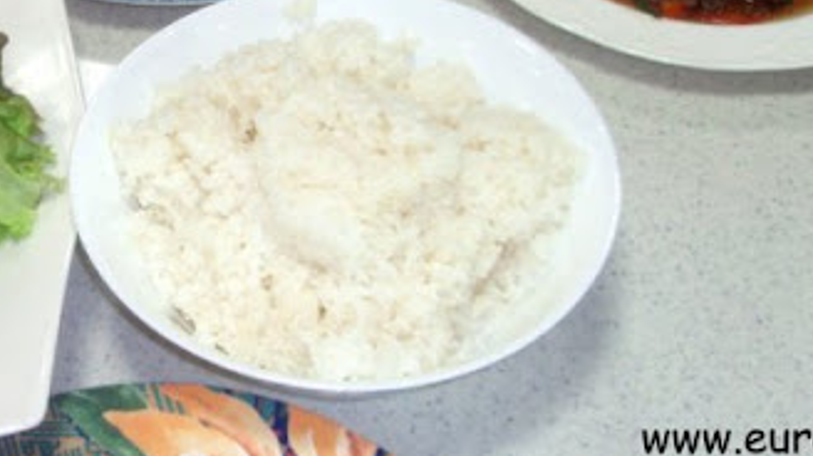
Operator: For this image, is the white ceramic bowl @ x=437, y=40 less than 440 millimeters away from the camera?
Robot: No.
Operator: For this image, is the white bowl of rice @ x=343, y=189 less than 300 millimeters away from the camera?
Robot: No.
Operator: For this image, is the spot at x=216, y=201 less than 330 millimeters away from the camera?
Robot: No.
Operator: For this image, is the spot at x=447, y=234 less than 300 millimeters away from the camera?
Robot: No.
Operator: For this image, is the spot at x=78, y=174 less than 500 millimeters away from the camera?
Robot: No.
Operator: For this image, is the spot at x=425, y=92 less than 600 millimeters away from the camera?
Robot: No.
